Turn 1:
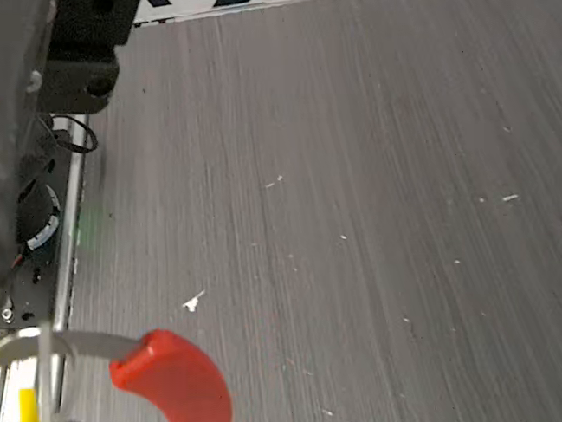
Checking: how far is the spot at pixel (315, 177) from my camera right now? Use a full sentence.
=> The spot at pixel (315, 177) sits 547 millimetres from the camera.
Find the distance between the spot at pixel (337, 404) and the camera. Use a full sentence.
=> From the lens, the spot at pixel (337, 404) is about 454 millimetres away.
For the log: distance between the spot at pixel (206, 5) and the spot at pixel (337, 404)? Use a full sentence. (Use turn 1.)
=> The direct distance between the spot at pixel (206, 5) and the spot at pixel (337, 404) works out to 466 millimetres.
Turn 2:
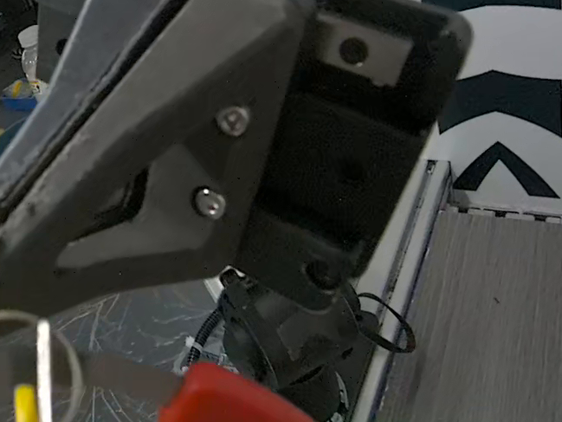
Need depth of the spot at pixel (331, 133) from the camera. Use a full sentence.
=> The distance from the camera to the spot at pixel (331, 133) is 141 millimetres.
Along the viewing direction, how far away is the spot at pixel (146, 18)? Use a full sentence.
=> The distance between the lens and the spot at pixel (146, 18) is 113 millimetres.
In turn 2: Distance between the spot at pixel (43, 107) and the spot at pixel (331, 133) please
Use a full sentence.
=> The segment joining the spot at pixel (43, 107) and the spot at pixel (331, 133) has a length of 66 millimetres.
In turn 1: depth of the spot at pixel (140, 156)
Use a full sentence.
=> The distance between the lens and the spot at pixel (140, 156) is 555 millimetres.
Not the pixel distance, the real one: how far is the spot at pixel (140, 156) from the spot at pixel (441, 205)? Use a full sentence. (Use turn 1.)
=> The real-world distance between the spot at pixel (140, 156) and the spot at pixel (441, 205) is approximately 243 millimetres.
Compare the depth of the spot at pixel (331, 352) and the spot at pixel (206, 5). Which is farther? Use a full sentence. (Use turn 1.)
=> Between the spot at pixel (331, 352) and the spot at pixel (206, 5), the object deeper in the scene is the spot at pixel (206, 5).
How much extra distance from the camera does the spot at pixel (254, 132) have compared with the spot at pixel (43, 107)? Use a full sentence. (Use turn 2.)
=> The spot at pixel (254, 132) sits deeper in the scene than the spot at pixel (43, 107), by 30 millimetres.
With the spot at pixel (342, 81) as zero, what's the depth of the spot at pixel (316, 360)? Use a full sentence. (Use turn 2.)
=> The additional distance from the camera to the spot at pixel (316, 360), beyond the spot at pixel (342, 81), is 306 millimetres.
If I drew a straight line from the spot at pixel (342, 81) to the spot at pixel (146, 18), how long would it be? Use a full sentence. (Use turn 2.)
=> A straight line from the spot at pixel (342, 81) to the spot at pixel (146, 18) would be 48 millimetres long.
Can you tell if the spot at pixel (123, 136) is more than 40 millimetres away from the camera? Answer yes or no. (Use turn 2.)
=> Yes
